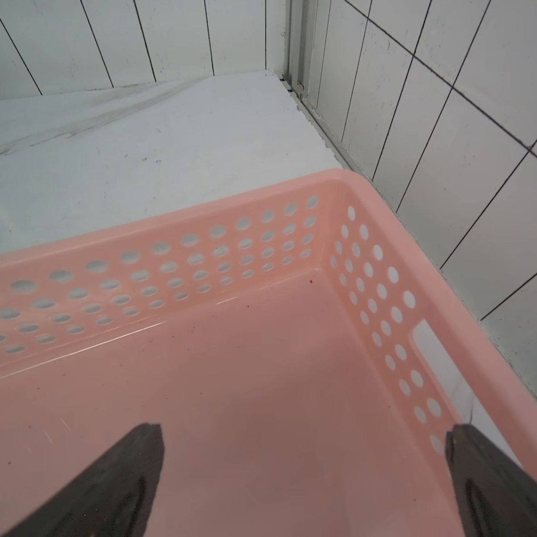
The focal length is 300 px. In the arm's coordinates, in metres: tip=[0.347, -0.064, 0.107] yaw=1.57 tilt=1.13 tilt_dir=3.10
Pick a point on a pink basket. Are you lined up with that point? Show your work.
Pink basket: pixel (213, 259)
Where the gripper would land if it went straight down: (295, 474)
Error right in the image ≈ -0.056 m
Error up in the image ≈ 0.096 m
Image right, in the arm's axes = (cos(yaw), sin(yaw)) = (cos(1.57), sin(1.57)) = (0.001, 1.000)
Image up, in the arm's axes = (-sin(yaw), cos(yaw)) = (-1.000, 0.001)
Move = error right × image right + error up × image up = -0.056 × (0.001, 1.000) + 0.096 × (-1.000, 0.001) = (-0.096, -0.056) m
Goal = tip + move = (0.347, -0.064) + (-0.096, -0.056) = (0.251, -0.120) m
Distance to move = √((-0.096)² + (-0.056)²) = 0.111 m
Lined up (within 0.02 m)? 0.111 ≥ 0.02, so no
